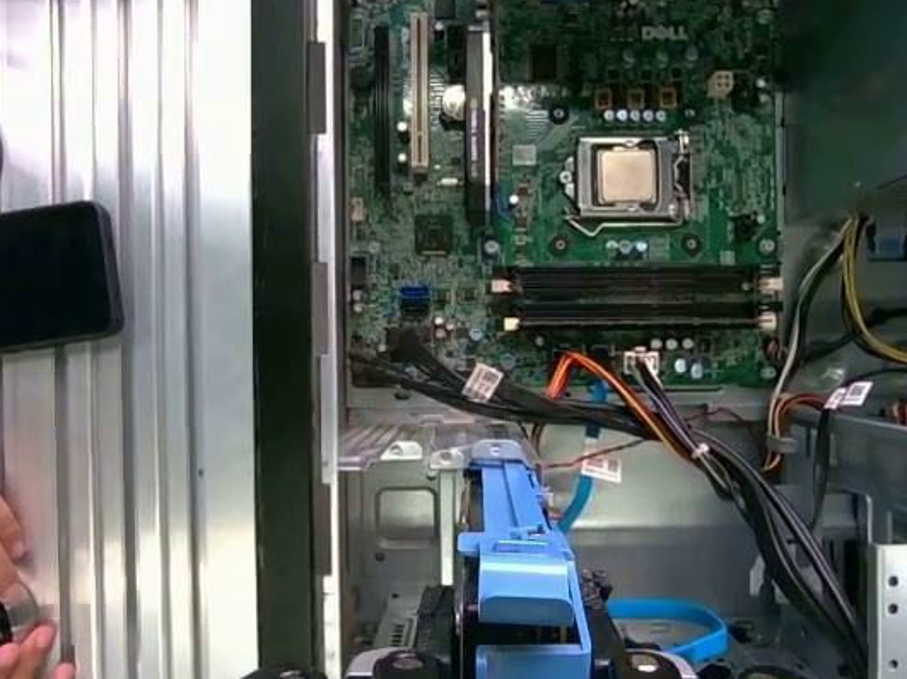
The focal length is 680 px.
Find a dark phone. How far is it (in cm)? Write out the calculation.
Location: (21, 280)
Edges: (6, 214), (26, 349)
Span in pixels = sqrt((26 - 6)^2 + (349 - 214)^2) = 136 px
Physical span ≈ 7.9 cm
Depth = focal length * physical span / span in pixels = 680 * 7.9 / 136 = 39.5 cm
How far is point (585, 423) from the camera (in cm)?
32.8
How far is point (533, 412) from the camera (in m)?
0.324
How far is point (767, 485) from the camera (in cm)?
31.9
